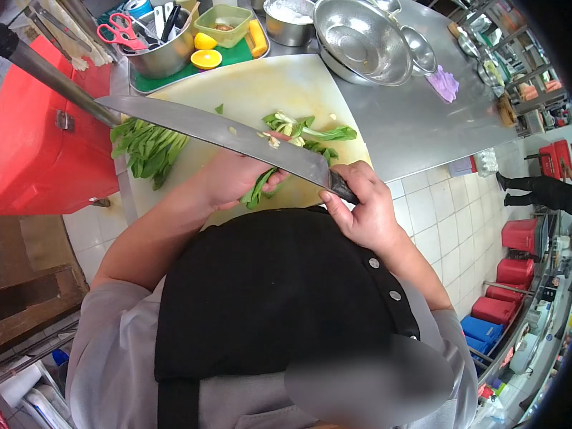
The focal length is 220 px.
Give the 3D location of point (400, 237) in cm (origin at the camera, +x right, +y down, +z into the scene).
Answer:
(17.0, 3.2, 29.2)

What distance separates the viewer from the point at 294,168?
232 mm

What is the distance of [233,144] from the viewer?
7.90 inches

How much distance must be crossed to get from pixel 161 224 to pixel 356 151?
386mm

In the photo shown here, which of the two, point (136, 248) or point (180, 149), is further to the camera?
point (180, 149)

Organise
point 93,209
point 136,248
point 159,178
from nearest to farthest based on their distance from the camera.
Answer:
point 136,248, point 159,178, point 93,209

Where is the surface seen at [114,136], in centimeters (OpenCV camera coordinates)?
(-34.6, -16.7, 33.0)

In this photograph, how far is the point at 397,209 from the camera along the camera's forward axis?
4.609 feet

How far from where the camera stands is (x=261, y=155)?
211 millimetres

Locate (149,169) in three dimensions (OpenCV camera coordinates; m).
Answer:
(-0.243, -0.085, 0.336)

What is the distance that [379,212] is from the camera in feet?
0.860

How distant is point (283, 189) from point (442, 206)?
5.564 ft

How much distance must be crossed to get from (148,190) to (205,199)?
20.5 centimetres

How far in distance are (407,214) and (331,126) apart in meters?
1.269

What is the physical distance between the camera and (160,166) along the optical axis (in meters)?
0.342

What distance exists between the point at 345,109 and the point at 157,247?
44.8cm

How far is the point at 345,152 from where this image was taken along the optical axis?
420 mm

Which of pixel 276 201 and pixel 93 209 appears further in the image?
pixel 93 209

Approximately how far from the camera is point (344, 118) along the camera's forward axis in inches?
16.83

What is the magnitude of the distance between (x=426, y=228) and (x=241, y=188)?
165.1 cm

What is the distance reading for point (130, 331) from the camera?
4.71 inches

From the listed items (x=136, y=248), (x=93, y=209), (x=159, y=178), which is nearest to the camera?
(x=136, y=248)
